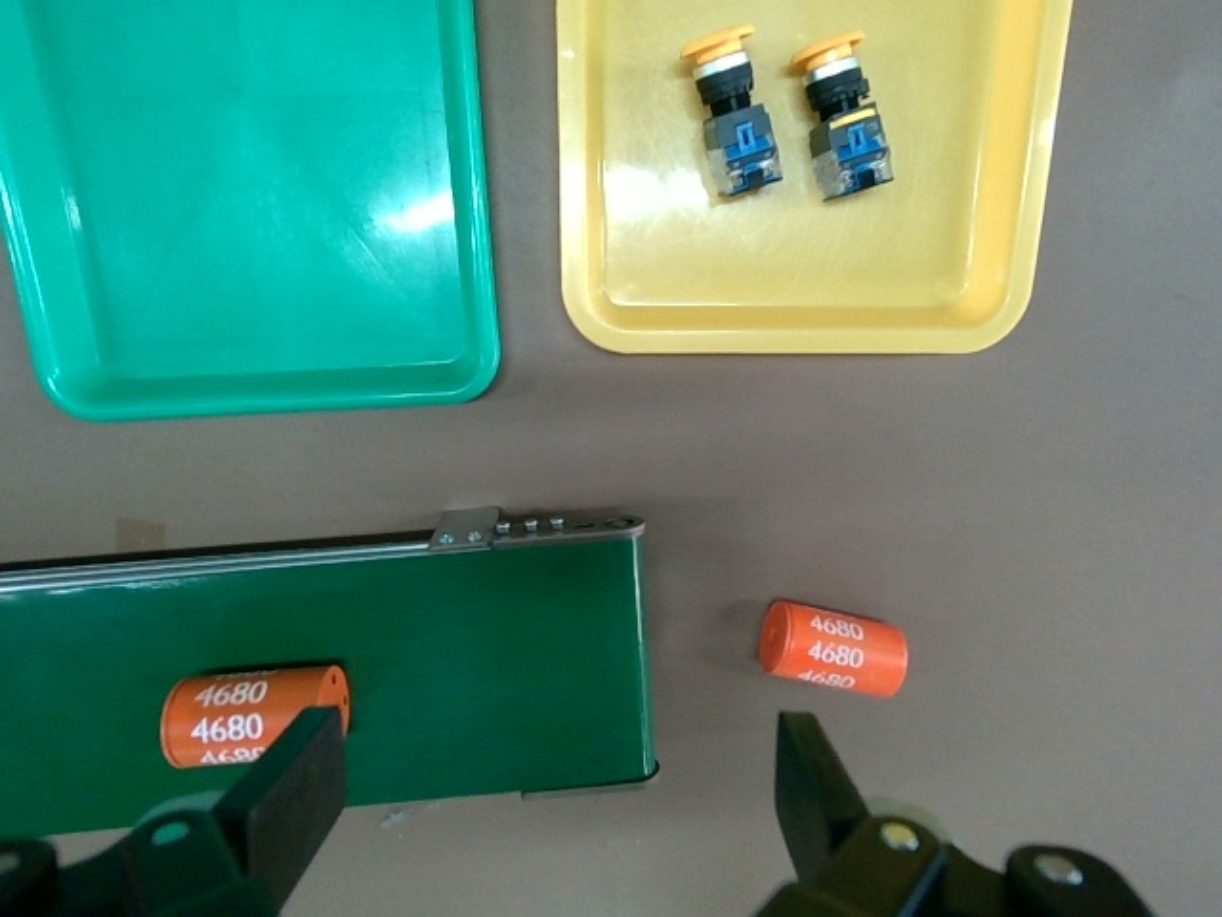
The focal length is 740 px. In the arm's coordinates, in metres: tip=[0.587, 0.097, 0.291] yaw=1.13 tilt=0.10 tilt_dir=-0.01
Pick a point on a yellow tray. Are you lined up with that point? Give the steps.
Yellow tray: at (919, 266)
Where the gripper would land: (573, 460)
Gap right in the picture: about 0.207 m
Gap up in the picture: about 0.115 m
Picture right, in the arm's axes = (cos(yaw), sin(yaw)) = (cos(1.13), sin(1.13)) = (0.427, 0.904)
Picture up, in the arm's axes = (-sin(yaw), cos(yaw)) = (-0.904, 0.427)
Move = gap right * picture right + gap up * picture up = 0.207 * (0.427, 0.904) + 0.115 * (-0.904, 0.427) = (-0.016, 0.236) m
Target = tip + move = (0.587, 0.097) + (-0.016, 0.236) = (0.571, 0.333) m
Length of the move = sqrt((-0.016)^2 + 0.236^2) = 0.237 m
Lined up (within 0.02 m)? 0.237 >= 0.02, so no
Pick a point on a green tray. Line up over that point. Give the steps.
Green tray: at (243, 195)
Where the gripper would land: (573, 460)
Gap right in the picture: about -0.179 m
Gap up in the picture: about 0.155 m
Picture right, in the arm's axes = (cos(yaw), sin(yaw)) = (cos(1.13), sin(1.13)) = (0.427, 0.904)
Picture up, in the arm's axes = (-sin(yaw), cos(yaw)) = (-0.904, 0.427)
Move = gap right * picture right + gap up * picture up = -0.179 * (0.427, 0.904) + 0.155 * (-0.904, 0.427) = (-0.217, -0.096) m
Target = tip + move = (0.587, 0.097) + (-0.217, -0.096) = (0.370, 0.001) m
Length of the move = sqrt((-0.217)^2 + (-0.096)^2) = 0.237 m
Lined up to begin with (within 0.02 m)? 0.237 >= 0.02, so no
